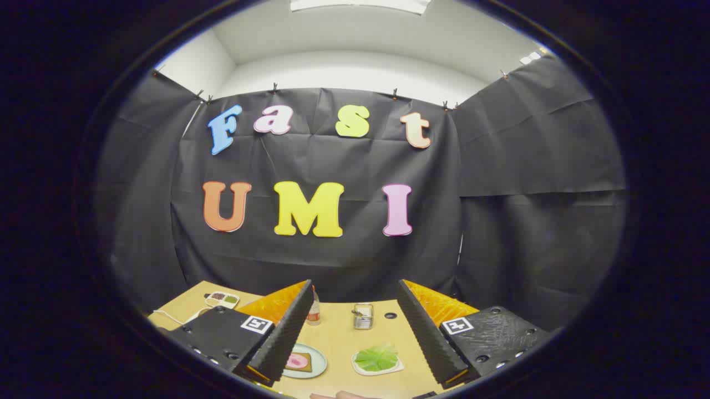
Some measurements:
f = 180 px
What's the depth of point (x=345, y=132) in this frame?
89.1 centimetres

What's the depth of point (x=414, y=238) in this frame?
92.1 centimetres

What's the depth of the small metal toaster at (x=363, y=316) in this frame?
53.8 centimetres

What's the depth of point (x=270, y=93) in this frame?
78.9 centimetres

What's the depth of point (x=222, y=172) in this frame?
74.0 centimetres

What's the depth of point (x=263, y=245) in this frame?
78.9 centimetres

